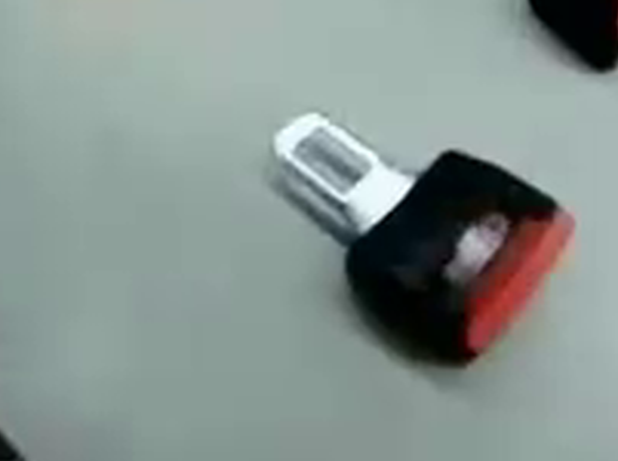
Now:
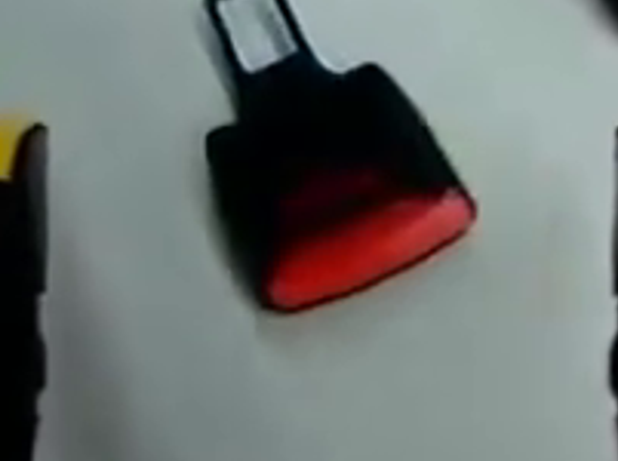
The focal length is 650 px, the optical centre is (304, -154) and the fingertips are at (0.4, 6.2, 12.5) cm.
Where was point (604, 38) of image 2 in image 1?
[579, 80]
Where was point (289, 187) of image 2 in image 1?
[445, 259]
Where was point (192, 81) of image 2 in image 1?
[284, 222]
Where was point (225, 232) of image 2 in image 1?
[380, 323]
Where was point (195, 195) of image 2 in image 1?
[336, 310]
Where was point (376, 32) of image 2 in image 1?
[414, 134]
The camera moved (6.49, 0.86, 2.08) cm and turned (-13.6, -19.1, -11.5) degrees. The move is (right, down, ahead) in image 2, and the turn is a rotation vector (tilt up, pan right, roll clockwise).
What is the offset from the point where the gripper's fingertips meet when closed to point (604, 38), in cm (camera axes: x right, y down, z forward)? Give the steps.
Same point in image 1: (579, 80)
Lens distortion: significant, but it mostly cancels in the depth
With the camera's turn undone = (579, 80) rotated by (13.6, 19.1, 11.5) degrees = (804, 26)
Disparity in x = 804 - 604 = 200 px
Pixels from centre = 804 - 304 = 500 px
Depth = (focal length · move right - pixels from centre · move ahead) / disparity = (650 · 6.49 - 500 · 2.08) / 200 = (4218.5 - 1040) / 200 = 3178.5 / 200 = 15.9 cm
Right of the camera ≈ 8.2 cm
Down from the camera ≈ 5.3 cm
Offset = (right, down, depth) - fingertips = (8.2, 5.3, 15.9) - (0.4, 6.2, 12.5) = (7.8, -0.9, 3.4) cm
Would the fingertips close on that exact spot? no
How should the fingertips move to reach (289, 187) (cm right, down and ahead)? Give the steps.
Same point in image 1: (445, 259)
Lens distortion: significant, but it mostly cancels in the depth
With the camera's turn undone = (445, 259) rotated by (13.6, 19.1, 11.5) degrees = (589, 139)
Disparity in x = 589 - 289 = 300 px
Pixels from centre = 589 - 304 = 285 px
Depth = (focal length · move right - pixels from centre · move ahead) / disparity = (650 · 6.49 - 285 · 2.08) / 300 = (4218.5 - 592.8) / 300 = 3625.7 / 300 = 12.1 cm
Right of the camera ≈ -0.3 cm
Down from the camera ≈ 7.1 cm
Offset = (right, down, depth) - fingertips = (-0.3, 7.1, 12.1) - (0.4, 6.2, 12.5) = (-0.7, 0.9, -0.4) cm
Would the fingertips close on that exact spot? yes
